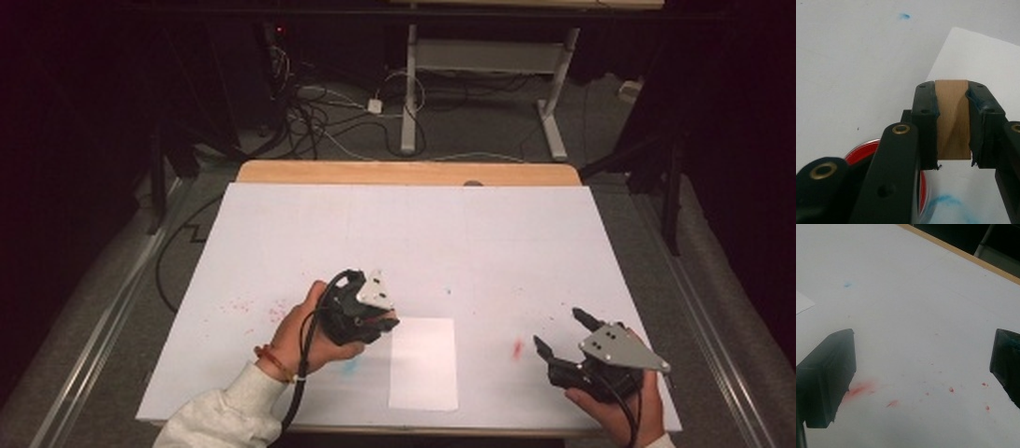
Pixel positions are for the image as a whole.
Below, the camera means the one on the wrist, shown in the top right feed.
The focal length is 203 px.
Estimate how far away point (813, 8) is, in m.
0.23
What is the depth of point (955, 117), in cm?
10.0
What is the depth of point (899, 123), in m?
0.08
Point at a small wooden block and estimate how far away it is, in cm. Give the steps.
Location: (953, 118)
Edges: (952, 80), (954, 158)
Apparent size = sqrt((954 - 952)**2 + (158 - 80)**2) = 78 px
True size ~ 3.9 cm
Depth = focal length * true size / apparent size = 203 * 3.9 / 78 = 10.1 cm
